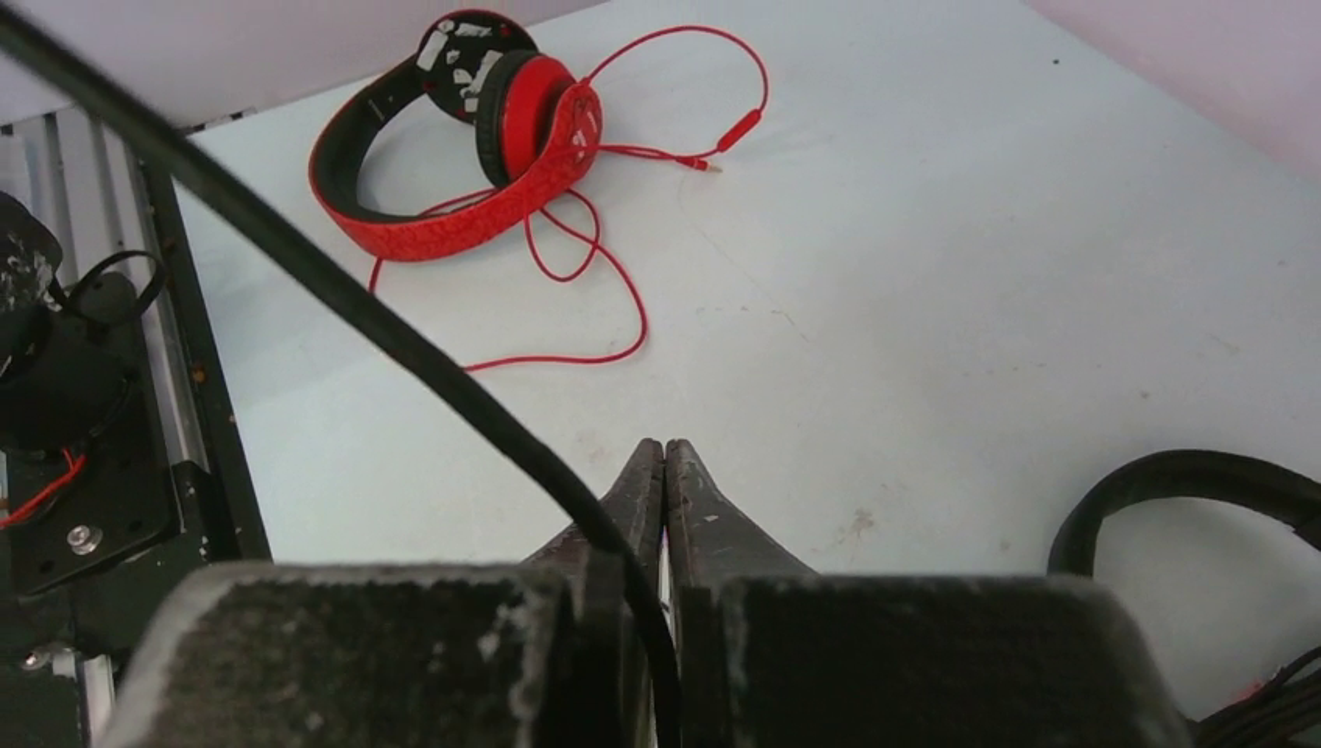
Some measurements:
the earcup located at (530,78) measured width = 2 inches
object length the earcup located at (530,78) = 3 inches
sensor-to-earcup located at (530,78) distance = 16 inches
